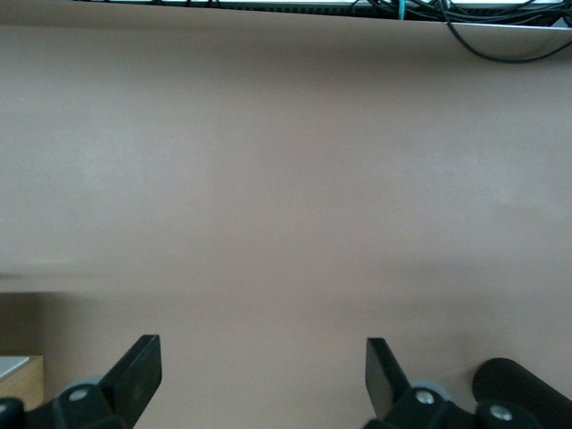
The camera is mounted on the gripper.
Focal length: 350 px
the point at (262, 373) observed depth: 22.6 in
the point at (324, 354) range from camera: 22.6 in
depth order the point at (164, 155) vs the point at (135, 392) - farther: the point at (164, 155)
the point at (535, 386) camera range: 19.1 in
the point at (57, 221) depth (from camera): 21.7 in
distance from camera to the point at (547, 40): 22.2 in
